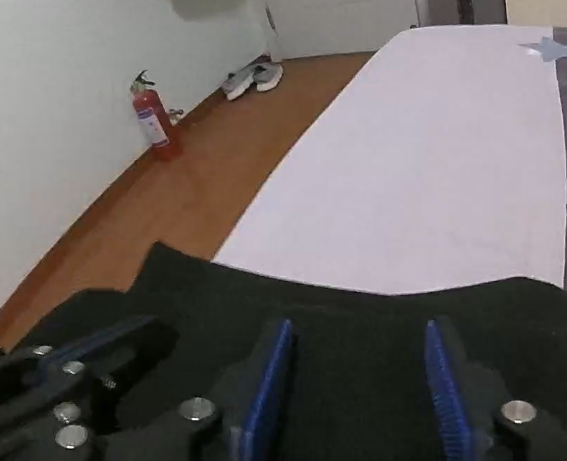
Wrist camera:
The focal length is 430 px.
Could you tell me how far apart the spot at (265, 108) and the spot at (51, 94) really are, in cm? 89.9 cm.
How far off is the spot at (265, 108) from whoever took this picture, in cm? 180.4 cm.
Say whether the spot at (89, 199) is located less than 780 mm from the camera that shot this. No.
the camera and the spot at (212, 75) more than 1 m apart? Yes.
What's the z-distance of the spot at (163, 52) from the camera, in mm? 1693 mm.
